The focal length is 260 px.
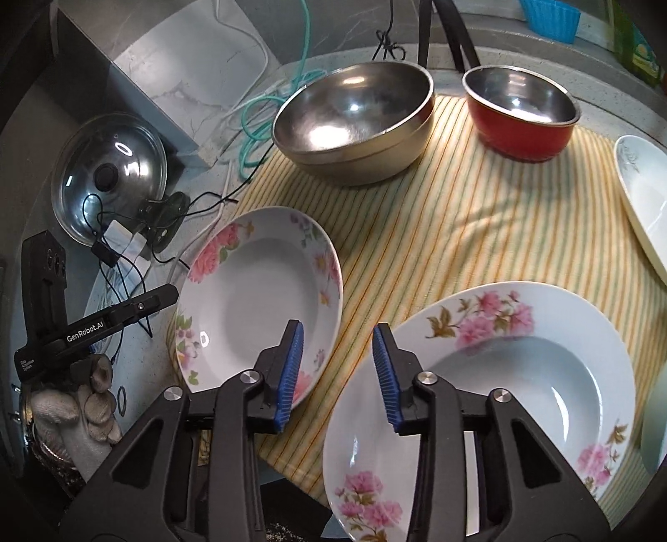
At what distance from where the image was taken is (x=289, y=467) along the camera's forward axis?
0.492ft

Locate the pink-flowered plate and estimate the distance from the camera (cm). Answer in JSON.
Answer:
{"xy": [259, 300], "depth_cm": 21.9}

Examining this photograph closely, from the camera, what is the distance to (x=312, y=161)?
0.170m

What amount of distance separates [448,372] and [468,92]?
0.666ft

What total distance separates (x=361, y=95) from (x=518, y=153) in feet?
0.518

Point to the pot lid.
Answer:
[109,175]

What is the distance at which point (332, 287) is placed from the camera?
0.162 m

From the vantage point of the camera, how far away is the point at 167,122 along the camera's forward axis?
362mm

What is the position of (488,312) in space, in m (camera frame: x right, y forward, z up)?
(0.084, 0.121, -0.026)

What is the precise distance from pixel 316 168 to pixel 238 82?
443 millimetres

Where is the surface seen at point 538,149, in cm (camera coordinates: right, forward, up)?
(15.8, 13.7, 9.0)

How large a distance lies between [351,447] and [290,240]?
0.514 ft

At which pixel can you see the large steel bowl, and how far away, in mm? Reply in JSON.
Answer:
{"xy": [354, 121], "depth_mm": 224}

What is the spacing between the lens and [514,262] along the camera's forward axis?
14.6 cm

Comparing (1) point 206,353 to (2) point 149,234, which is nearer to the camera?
(1) point 206,353

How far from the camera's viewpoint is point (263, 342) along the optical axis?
0.656ft

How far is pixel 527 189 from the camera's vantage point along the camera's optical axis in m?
0.156

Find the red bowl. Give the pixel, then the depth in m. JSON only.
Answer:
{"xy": [521, 121], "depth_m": 0.123}

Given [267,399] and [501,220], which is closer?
[267,399]

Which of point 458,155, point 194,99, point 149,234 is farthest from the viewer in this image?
point 149,234

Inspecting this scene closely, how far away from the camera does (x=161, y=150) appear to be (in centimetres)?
44.6
